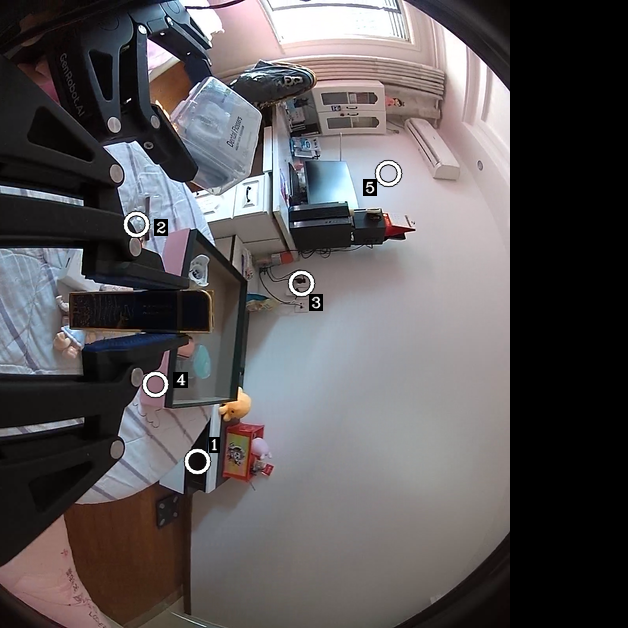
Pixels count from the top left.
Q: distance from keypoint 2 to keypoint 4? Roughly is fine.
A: Around 0.2m, point to point.
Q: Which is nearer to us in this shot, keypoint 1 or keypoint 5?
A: Keypoint 1, it seems.
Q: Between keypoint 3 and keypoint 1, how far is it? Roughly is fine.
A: Best guess: 1.2m.
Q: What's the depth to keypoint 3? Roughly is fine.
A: About 1.5m.
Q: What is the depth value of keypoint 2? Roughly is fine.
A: It's roughly 0.3m from the lens.
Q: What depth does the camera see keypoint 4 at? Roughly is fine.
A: It's about 0.3m away.
